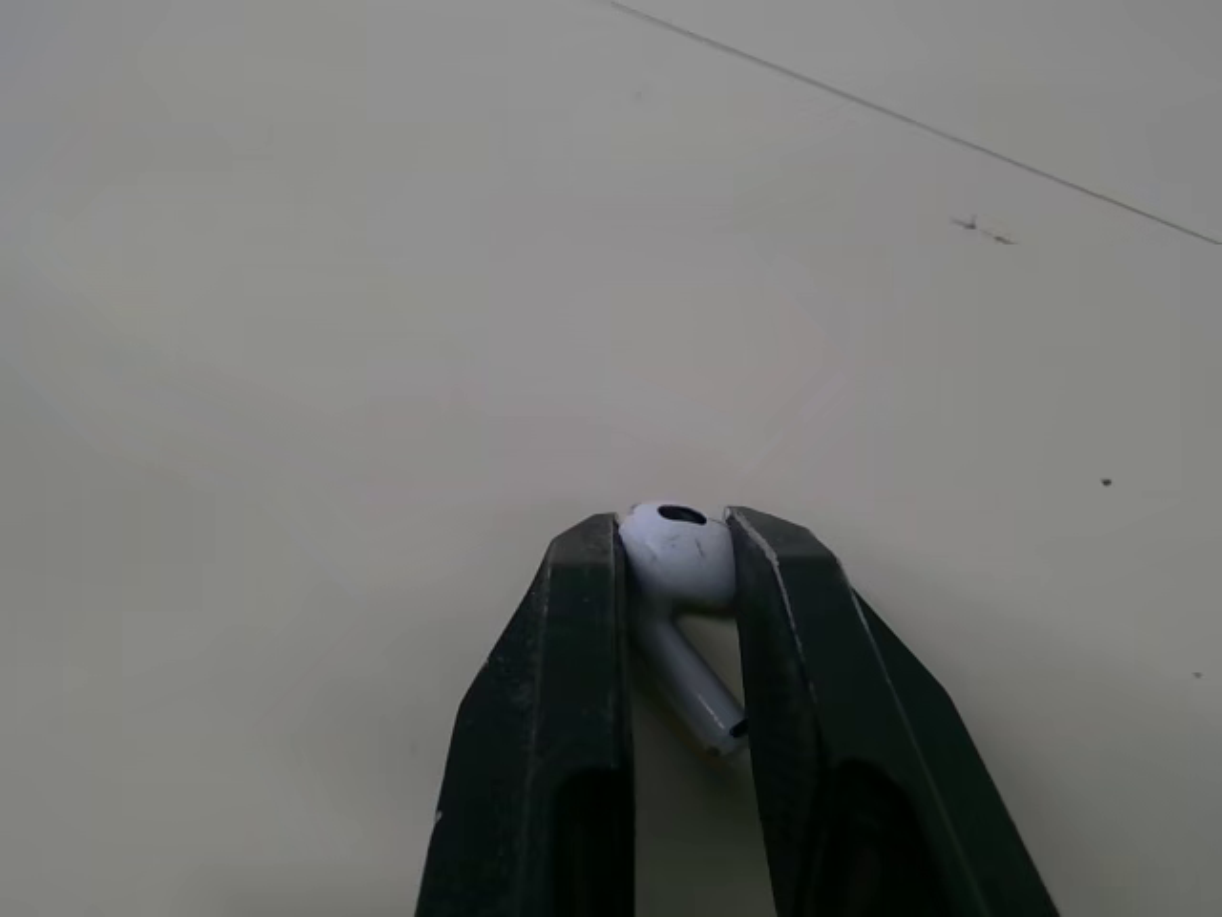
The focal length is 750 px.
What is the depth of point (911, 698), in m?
0.06
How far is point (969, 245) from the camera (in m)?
0.14
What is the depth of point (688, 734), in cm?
8.8
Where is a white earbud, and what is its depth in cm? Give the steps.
Pixel: (680, 564)
Endpoints: (670, 505), (710, 750)
Size in the image = √((710 - 670)² + (750 - 505)²) = 248 px
Real size ≈ 3.0 cm
Distance = focal length · real size / size in the image = 750 · 3.0 / 248 = 9.1 cm
